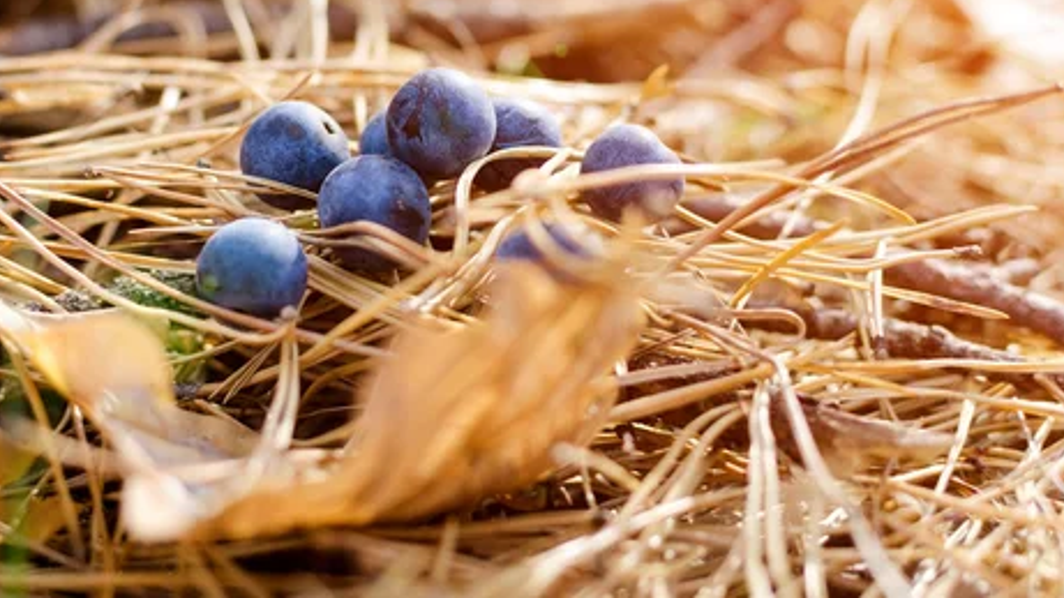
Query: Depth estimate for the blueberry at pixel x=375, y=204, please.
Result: around 0.207 m
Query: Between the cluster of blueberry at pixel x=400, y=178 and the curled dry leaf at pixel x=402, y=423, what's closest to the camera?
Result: the curled dry leaf
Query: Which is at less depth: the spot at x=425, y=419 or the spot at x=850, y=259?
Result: the spot at x=425, y=419
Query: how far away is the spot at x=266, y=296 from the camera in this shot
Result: around 0.201 m
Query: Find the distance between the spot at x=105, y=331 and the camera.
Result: around 0.182 m
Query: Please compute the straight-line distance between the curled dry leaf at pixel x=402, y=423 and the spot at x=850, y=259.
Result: around 0.087 m
